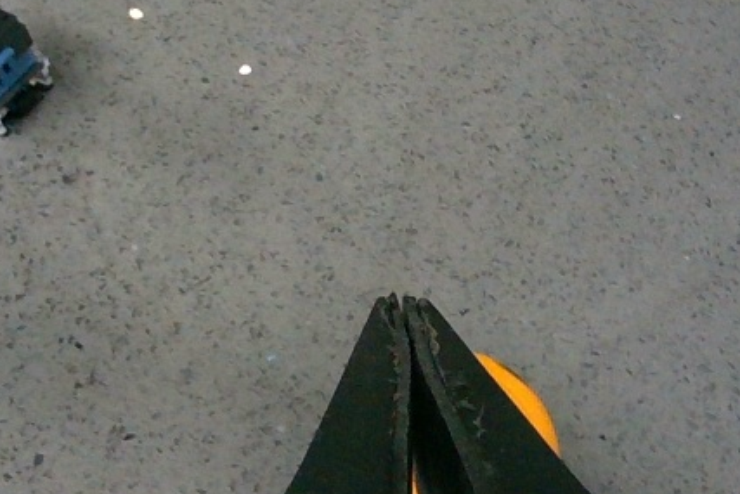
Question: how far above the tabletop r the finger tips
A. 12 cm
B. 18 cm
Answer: A.

